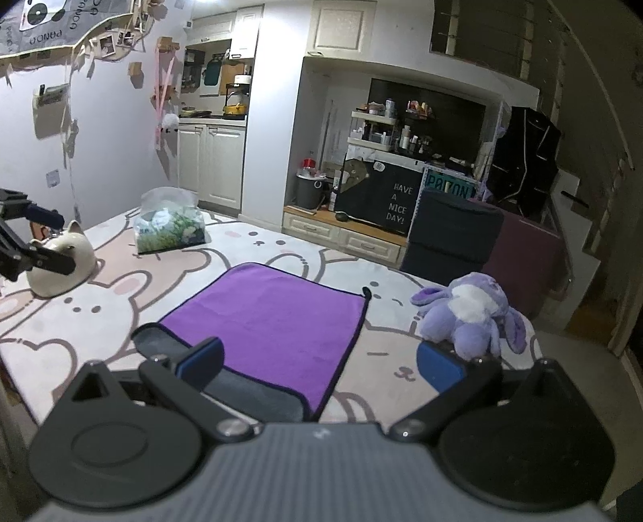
the spot at (x=565, y=283) depth value (metres): 1.74
closer to viewer the spot at (x=273, y=152) vs the spot at (x=142, y=373): spot at (x=142, y=373)
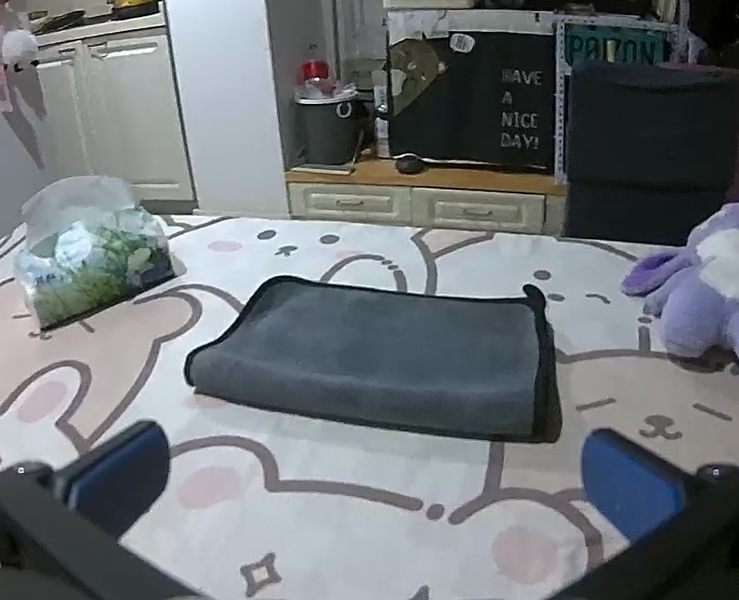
the spot at (x=521, y=303) depth value (metres): 0.61
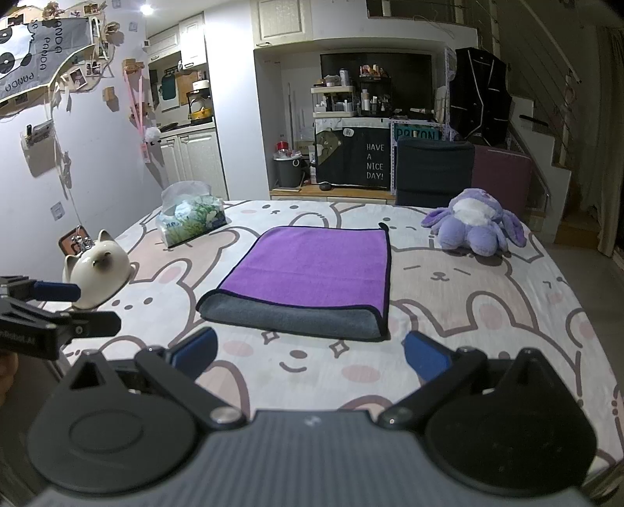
the spot at (x=121, y=334) depth value (metres): 0.42
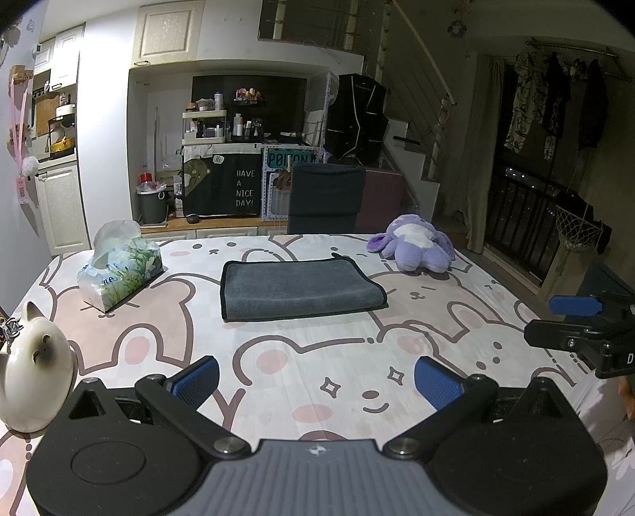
the spot at (x=475, y=58) depth value (metres): 2.04
